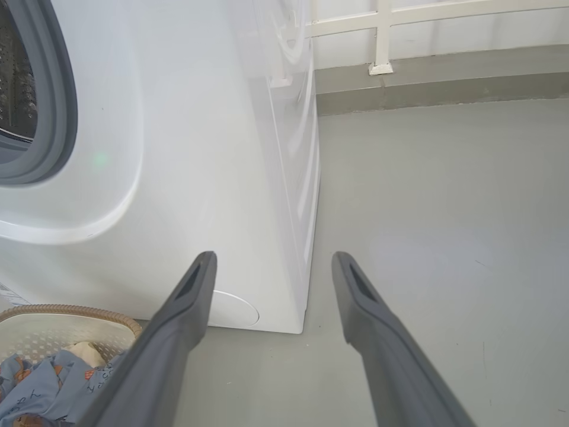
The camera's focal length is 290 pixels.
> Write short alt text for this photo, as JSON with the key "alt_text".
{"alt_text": "A gripper's two grey fingers above a grey floor, with a white front-loading machine and a basket of fabric at the left and a pale railing at the top."}
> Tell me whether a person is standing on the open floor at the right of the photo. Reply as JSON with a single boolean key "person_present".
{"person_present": false}
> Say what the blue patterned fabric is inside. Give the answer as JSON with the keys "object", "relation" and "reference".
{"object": "blue patterned fabric", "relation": "in", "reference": "laundry basket"}
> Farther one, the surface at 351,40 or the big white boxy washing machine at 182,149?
The surface at 351,40.
